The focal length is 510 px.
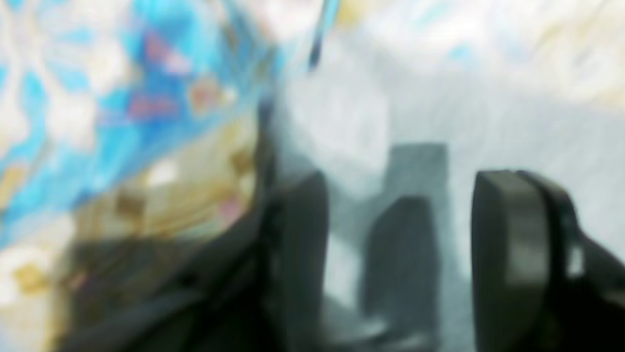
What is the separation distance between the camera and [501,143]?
0.170 m

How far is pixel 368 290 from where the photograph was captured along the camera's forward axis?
15.9 centimetres

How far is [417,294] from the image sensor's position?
0.159 m

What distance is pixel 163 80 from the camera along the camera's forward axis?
16.6 cm

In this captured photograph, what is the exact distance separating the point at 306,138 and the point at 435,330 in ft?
0.249

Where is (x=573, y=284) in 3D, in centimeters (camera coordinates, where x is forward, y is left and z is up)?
(7.7, -4.3, -1.8)

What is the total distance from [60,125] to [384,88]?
9.4 centimetres

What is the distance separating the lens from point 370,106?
168 millimetres

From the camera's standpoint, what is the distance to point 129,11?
0.166 m

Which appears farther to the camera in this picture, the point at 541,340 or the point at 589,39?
the point at 589,39

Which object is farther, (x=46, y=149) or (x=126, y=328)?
(x=46, y=149)

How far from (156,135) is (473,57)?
103 millimetres

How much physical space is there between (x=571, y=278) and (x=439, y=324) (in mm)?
90

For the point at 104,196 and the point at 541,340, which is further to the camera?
the point at 104,196

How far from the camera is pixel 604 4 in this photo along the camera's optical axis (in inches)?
6.82

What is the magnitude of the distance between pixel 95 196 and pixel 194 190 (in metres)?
0.027

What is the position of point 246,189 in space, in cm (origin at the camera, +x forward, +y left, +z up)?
(16.4, 1.9, -0.5)

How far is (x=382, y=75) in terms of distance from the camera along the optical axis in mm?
169

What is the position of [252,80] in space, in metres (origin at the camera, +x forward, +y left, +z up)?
(0.166, 0.017, 0.028)

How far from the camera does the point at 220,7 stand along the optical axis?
16.7 cm
